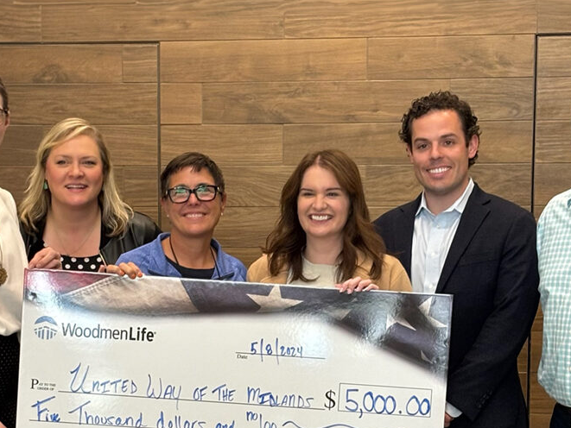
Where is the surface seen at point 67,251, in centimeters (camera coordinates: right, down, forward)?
(-75, 13, 269)

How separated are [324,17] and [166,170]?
128 cm

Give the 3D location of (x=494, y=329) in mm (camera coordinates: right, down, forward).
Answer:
(639, 353, 2374)

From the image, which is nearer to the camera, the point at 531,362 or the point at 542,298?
the point at 542,298

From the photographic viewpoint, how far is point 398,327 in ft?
7.24

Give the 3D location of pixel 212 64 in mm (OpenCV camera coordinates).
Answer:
(-339, -692, 3612)

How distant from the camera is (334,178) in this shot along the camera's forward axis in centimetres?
239

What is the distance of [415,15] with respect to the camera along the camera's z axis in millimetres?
3491

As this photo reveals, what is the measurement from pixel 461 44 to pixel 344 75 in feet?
1.76

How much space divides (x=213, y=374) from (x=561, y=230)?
115cm

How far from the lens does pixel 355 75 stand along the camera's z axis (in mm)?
3537

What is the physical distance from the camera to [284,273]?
96.8 inches

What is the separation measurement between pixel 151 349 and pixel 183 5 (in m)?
1.91

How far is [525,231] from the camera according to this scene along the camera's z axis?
245 centimetres

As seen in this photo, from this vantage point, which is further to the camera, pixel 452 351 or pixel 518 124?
pixel 518 124

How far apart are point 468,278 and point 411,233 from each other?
26 cm

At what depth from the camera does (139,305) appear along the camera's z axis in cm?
230

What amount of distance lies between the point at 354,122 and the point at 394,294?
4.87 ft

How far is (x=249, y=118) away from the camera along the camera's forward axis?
142 inches

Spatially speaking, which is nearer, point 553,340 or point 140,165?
point 553,340

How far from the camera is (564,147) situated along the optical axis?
11.4 feet
